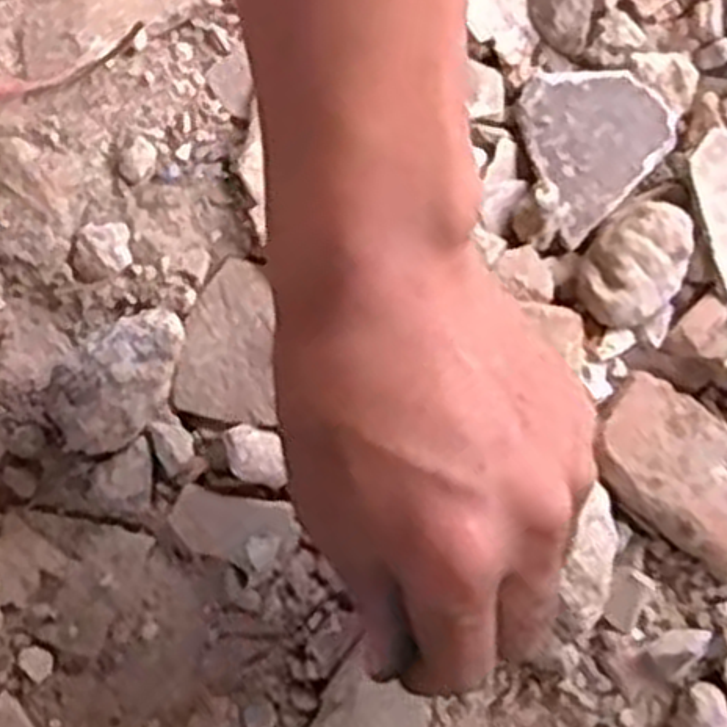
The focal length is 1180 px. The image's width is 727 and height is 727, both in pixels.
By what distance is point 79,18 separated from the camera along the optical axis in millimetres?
430

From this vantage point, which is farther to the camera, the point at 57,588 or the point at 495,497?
the point at 57,588

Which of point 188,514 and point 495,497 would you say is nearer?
point 495,497

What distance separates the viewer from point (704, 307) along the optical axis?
435mm

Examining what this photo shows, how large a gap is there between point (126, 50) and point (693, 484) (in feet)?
0.837

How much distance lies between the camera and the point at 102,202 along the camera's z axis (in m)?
0.425

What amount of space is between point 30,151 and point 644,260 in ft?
0.741

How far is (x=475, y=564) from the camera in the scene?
30.8cm

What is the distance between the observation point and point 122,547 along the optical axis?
41.8 centimetres

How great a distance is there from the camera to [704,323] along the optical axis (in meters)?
0.434

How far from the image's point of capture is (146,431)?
1.367 ft

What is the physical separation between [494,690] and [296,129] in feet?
0.719

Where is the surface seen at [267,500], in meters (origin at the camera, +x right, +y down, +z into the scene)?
(-0.034, 0.047, 0.418)

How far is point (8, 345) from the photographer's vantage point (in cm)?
42.3

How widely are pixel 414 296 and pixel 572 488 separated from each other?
0.065 metres

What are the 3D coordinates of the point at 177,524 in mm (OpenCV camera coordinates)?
(-66, 56, 420)

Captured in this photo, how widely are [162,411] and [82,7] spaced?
0.156 meters

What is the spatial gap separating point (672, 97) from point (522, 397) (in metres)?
0.181

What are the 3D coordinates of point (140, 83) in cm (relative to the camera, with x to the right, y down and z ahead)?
(-8.4, -10.5, 43.2)

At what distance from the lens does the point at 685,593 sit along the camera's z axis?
427 mm
